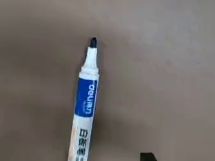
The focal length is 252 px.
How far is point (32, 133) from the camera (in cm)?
20.1
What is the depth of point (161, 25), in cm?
18.3
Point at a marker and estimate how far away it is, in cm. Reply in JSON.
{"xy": [81, 131], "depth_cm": 18.8}
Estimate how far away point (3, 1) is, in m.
0.189
